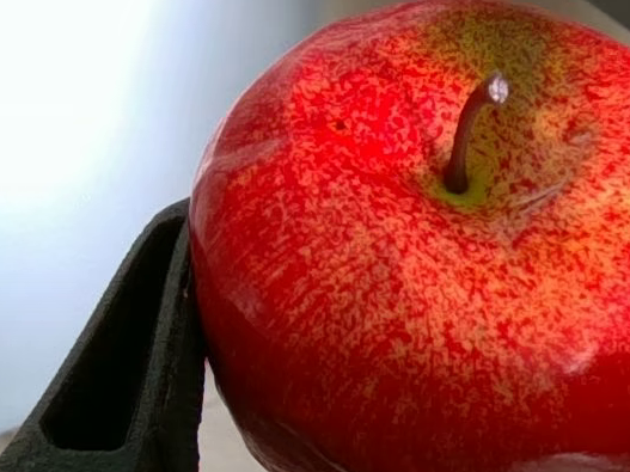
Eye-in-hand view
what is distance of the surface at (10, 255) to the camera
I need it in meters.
0.899 meters
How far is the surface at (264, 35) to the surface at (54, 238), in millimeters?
335 millimeters
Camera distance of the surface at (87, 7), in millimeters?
754 millimeters
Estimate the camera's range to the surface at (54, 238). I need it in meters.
0.916 meters
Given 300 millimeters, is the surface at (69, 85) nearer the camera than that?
no
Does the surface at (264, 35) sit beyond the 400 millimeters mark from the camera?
yes
